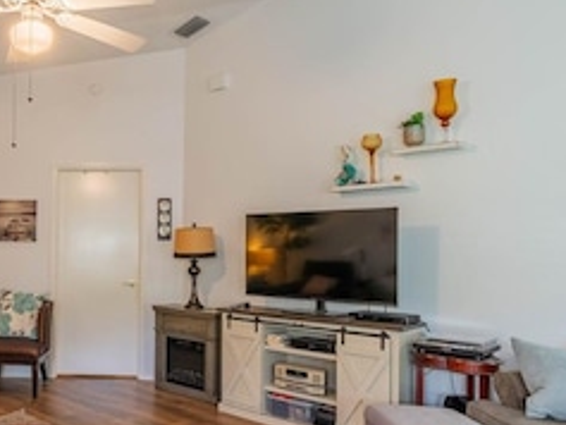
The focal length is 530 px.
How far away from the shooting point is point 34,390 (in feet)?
13.1

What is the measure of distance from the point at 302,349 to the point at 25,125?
11.3ft

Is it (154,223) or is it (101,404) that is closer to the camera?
(101,404)

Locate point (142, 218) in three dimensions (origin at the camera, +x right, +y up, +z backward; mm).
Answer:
(-1433, -58, -5070)

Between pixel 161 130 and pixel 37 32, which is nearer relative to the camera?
pixel 37 32

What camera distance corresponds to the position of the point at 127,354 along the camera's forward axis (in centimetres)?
495

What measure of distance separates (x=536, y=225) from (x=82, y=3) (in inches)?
112

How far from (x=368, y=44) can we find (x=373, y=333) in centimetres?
204

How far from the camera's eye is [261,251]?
433 centimetres

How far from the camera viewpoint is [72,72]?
503cm

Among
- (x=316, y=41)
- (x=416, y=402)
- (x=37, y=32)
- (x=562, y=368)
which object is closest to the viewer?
(x=37, y=32)

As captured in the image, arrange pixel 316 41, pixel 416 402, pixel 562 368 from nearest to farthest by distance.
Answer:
pixel 562 368, pixel 416 402, pixel 316 41

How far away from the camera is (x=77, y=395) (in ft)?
13.9

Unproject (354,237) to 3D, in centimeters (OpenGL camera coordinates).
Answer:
(39, -19, -398)

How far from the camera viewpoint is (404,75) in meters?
4.12

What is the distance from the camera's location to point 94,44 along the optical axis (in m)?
4.54

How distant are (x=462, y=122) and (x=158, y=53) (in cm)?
276

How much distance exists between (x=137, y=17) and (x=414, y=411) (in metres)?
3.35

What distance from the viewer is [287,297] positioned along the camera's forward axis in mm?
4209

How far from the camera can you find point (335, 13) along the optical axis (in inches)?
172

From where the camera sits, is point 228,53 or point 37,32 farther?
point 228,53

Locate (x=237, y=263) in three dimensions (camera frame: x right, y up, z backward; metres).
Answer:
(-0.47, -0.46, -4.72)

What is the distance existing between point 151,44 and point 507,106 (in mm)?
2894
